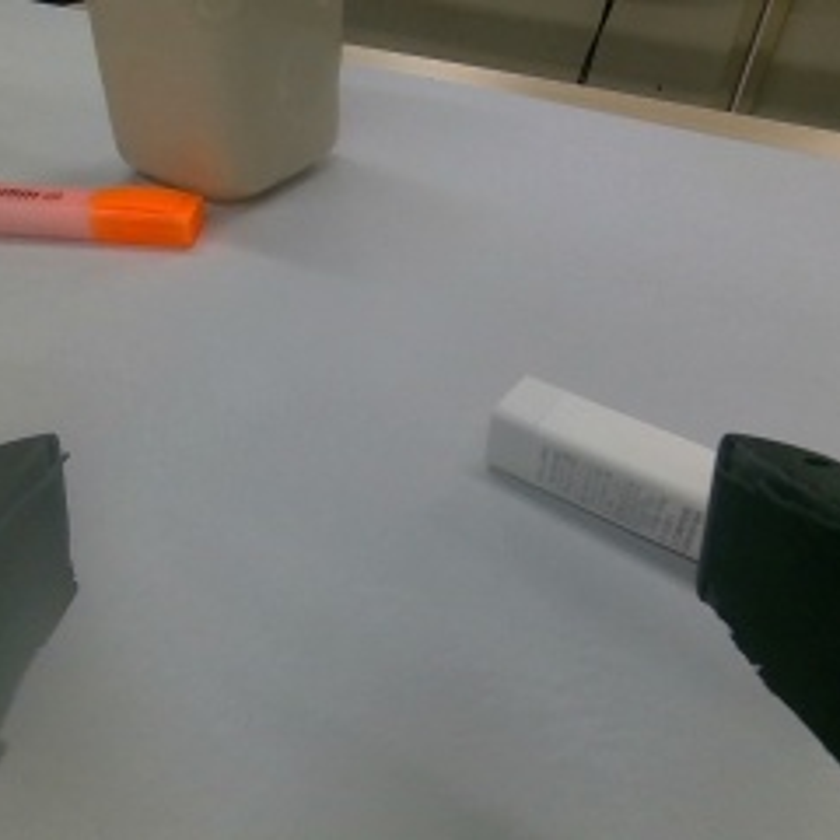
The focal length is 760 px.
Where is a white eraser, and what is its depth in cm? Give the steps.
Pixel: (635, 474)
Opposite edges: (584, 510), (626, 417)
Span in the image = sqrt((626 - 584)**2 + (510 - 417)**2) = 102 px
Physical span ~ 2.4 cm
Distance from the camera = focal length * physical span / span in the image = 760 * 2.4 / 102 = 17.9 cm
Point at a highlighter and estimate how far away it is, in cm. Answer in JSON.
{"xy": [113, 215], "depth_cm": 28.7}
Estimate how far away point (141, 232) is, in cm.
28.8
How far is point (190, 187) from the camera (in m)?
0.31
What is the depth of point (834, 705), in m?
0.08
